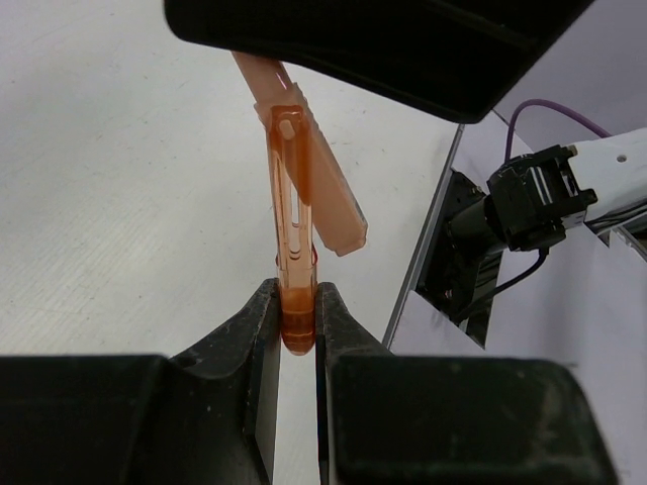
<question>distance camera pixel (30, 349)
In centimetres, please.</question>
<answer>About 24.0 centimeters from the camera.</answer>
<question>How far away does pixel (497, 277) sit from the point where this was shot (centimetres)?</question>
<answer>Looks like 50.2 centimeters.</answer>
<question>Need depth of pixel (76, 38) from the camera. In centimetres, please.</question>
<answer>About 32.9 centimeters.</answer>
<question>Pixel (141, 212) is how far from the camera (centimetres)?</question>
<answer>Estimated at 30.5 centimeters.</answer>
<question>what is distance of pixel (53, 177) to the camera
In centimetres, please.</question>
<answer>Depth: 28.2 centimeters.</answer>
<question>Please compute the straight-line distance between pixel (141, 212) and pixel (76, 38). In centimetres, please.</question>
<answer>That's roughly 16.4 centimeters.</answer>
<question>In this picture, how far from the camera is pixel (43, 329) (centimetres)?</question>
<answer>It's 24.7 centimeters away.</answer>
